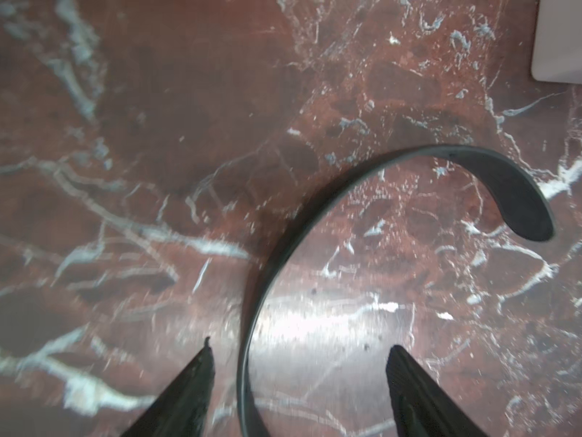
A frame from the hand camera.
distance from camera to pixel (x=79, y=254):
0.140m.
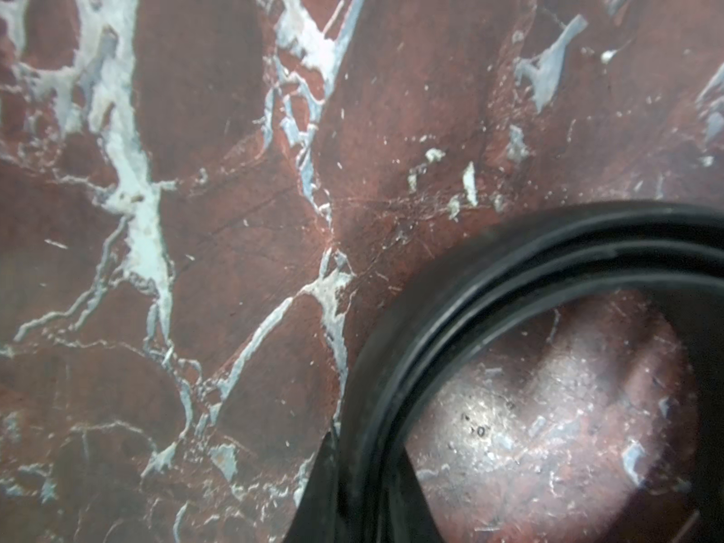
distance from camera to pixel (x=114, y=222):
0.106m.
